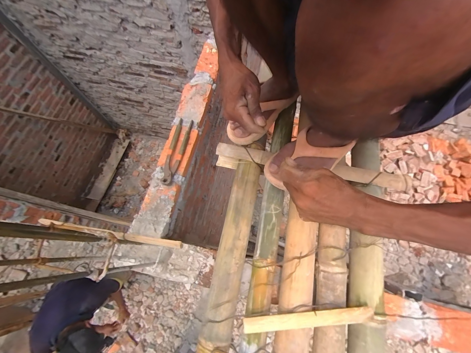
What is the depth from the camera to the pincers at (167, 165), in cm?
59.8
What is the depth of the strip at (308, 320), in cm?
37.3
